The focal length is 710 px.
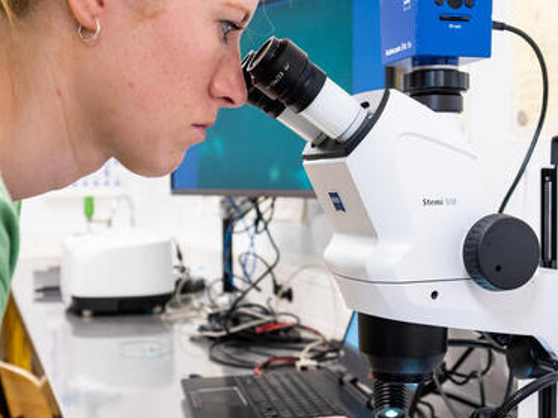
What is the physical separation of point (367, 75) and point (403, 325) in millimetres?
894

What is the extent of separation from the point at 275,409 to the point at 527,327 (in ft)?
1.59

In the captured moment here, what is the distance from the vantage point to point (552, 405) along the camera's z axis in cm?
73

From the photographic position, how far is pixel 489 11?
0.68m

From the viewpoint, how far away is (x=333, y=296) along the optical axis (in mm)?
1763

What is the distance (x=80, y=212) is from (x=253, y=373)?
144 inches

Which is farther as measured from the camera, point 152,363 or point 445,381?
point 152,363

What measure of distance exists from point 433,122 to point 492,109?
0.79 metres

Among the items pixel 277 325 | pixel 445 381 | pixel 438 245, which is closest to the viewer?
pixel 438 245

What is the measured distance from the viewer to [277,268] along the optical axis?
2.17m

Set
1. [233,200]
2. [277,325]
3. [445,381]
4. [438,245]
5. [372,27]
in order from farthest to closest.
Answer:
[233,200] > [277,325] > [372,27] > [445,381] > [438,245]

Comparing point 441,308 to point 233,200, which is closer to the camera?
point 441,308

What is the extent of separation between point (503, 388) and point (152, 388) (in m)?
0.59

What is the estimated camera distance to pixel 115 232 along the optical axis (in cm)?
212

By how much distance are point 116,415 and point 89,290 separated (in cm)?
87

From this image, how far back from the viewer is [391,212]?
61 cm

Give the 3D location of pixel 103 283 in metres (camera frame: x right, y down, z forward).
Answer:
(-0.47, 0.20, 1.93)

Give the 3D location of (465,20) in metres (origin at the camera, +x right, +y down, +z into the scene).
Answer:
(0.18, -0.18, 0.67)

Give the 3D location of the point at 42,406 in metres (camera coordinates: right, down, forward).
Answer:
(-0.48, 0.41, 1.48)

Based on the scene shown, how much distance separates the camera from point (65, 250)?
205cm

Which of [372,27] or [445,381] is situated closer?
[445,381]

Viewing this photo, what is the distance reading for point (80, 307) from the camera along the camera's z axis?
1951mm

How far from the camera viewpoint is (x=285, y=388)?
3.86 ft
